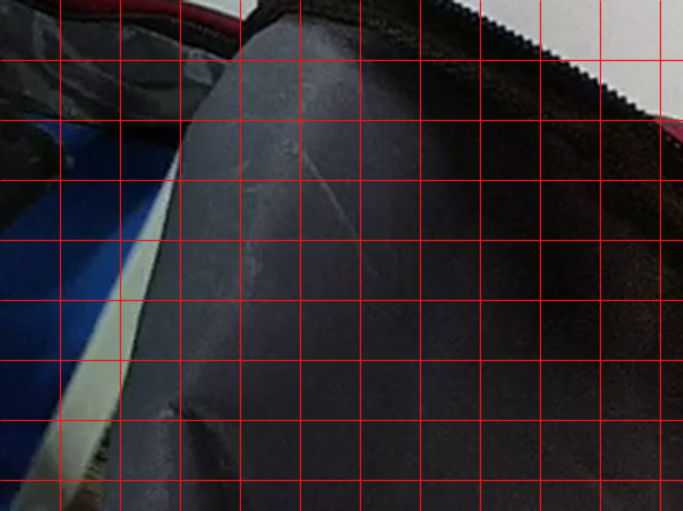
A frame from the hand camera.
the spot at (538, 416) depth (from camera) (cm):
17
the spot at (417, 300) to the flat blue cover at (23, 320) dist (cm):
16
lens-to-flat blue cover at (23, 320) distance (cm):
27
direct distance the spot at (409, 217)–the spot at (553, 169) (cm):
3
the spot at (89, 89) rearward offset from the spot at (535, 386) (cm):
8
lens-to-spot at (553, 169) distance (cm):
16
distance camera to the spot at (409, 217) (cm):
14
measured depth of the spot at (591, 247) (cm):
17
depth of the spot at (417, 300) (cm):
15
